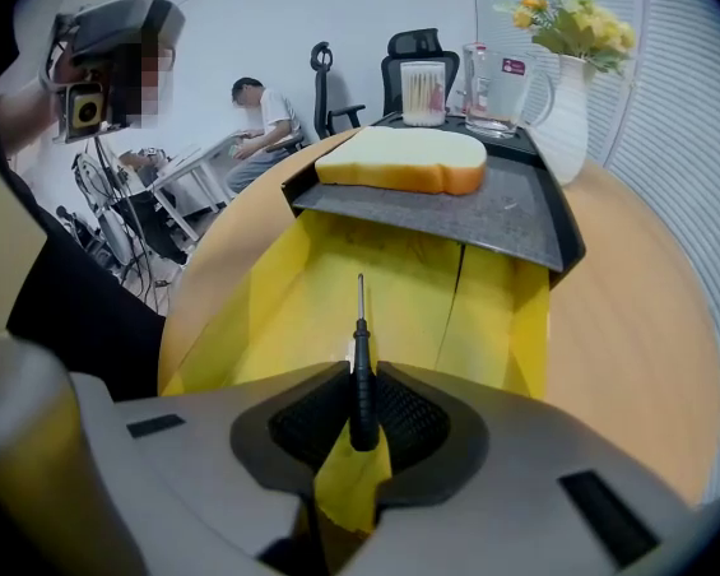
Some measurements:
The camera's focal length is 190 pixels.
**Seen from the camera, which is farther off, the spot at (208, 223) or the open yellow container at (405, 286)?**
spot at (208, 223)

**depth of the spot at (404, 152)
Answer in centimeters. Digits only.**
12.9

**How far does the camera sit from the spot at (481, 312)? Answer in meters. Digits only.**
0.131

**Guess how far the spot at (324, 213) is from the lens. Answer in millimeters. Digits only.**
179

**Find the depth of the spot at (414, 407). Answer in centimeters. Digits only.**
7.1

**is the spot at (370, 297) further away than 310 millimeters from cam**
no

